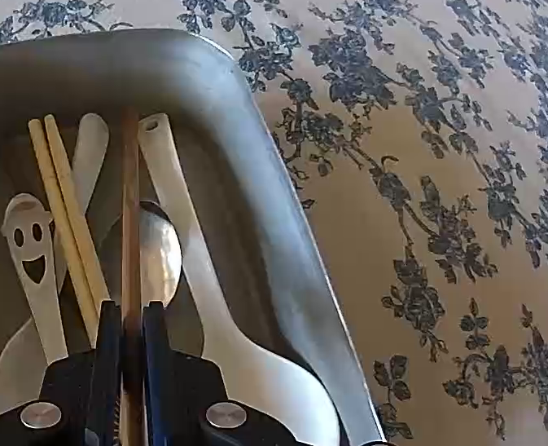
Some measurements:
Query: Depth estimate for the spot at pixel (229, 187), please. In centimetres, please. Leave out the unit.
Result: 20.9
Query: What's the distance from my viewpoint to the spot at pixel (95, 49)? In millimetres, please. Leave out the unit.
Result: 173
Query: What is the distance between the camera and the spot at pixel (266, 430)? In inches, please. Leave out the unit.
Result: 3.1
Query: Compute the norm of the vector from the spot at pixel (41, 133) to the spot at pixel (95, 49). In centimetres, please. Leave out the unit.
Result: 3.9
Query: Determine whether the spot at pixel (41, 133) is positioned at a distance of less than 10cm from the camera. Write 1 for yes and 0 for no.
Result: 0
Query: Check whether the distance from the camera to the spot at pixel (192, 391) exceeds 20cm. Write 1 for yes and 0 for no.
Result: 0
